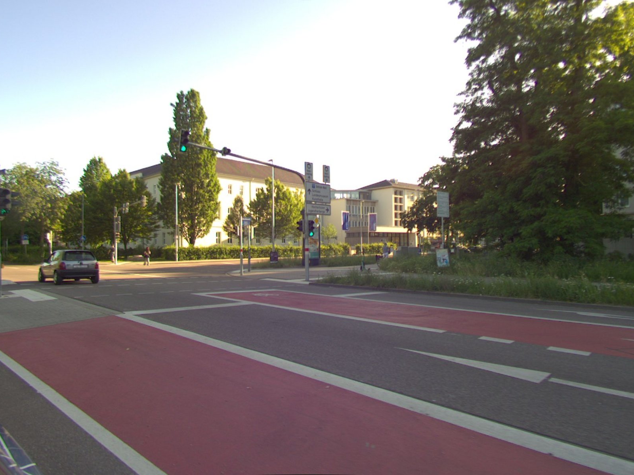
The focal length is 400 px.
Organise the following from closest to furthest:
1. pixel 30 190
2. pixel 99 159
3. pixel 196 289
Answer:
1. pixel 196 289
2. pixel 30 190
3. pixel 99 159

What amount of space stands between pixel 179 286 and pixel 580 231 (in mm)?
17059

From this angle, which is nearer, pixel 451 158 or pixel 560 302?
pixel 560 302

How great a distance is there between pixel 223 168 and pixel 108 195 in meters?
24.6

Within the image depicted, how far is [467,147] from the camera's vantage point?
21.9 meters

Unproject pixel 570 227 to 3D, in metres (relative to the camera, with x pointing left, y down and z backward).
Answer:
(-11.02, -0.42, -17.46)

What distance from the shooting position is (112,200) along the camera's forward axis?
156 feet

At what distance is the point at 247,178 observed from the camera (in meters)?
70.0

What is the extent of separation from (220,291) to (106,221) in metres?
39.8

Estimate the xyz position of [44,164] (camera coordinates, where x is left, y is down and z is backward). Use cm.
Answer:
(2834, -738, -4056)

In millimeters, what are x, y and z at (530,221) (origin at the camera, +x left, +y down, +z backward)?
(-10953, -797, -20526)

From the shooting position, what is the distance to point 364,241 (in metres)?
71.5

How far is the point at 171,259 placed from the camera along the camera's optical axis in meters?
45.2

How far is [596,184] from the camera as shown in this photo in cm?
1747

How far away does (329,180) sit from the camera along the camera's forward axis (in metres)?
20.7

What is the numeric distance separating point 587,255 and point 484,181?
6.71 metres

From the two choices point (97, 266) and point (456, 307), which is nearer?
point (456, 307)

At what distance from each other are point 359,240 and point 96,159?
43858 mm

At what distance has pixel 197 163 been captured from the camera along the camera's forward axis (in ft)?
160

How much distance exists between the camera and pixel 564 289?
38.7 ft

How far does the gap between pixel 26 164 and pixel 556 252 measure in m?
54.2

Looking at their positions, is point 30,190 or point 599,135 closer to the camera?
point 599,135

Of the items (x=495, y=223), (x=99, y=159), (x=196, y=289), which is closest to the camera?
(x=196, y=289)
